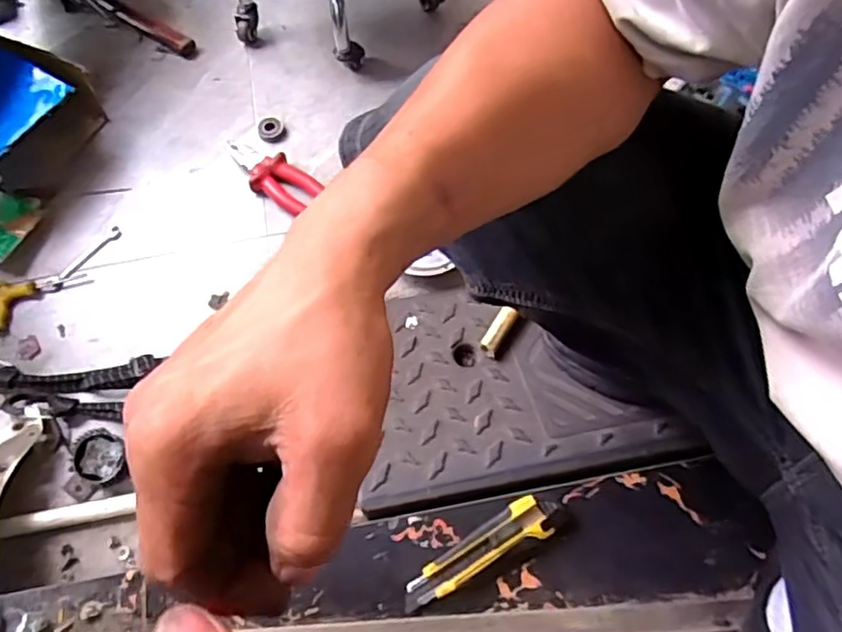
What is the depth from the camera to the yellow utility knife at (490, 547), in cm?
58.3
